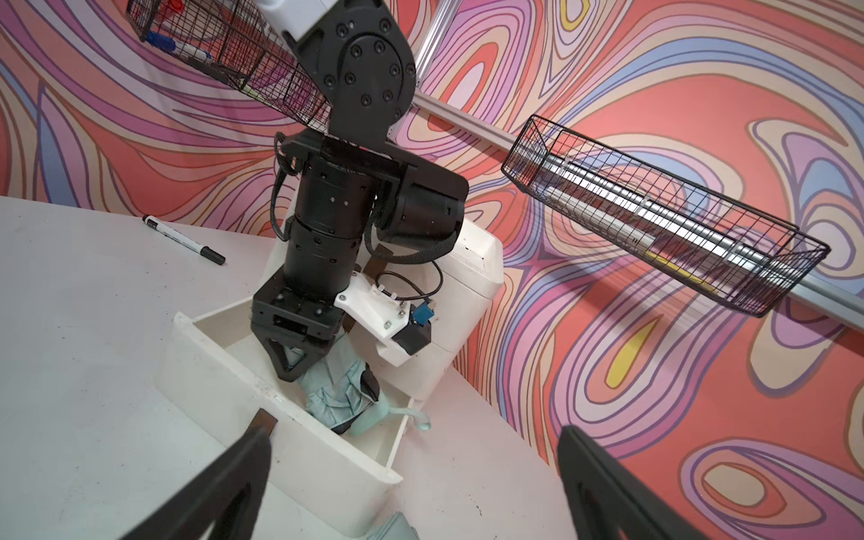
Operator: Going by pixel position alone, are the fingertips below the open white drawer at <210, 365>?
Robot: Yes.
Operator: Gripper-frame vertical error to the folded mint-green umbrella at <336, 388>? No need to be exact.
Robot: Down by 17 centimeters.
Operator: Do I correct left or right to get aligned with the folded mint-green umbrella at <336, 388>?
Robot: Left.
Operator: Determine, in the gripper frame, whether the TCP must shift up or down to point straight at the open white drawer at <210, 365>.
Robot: Down.
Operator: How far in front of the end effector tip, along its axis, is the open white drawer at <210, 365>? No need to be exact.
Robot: 15 centimeters.
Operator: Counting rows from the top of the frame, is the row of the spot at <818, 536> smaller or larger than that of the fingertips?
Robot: Larger.
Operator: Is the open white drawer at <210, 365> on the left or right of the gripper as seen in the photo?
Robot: Left.
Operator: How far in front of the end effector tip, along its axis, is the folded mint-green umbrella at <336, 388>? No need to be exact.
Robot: 18 centimeters.
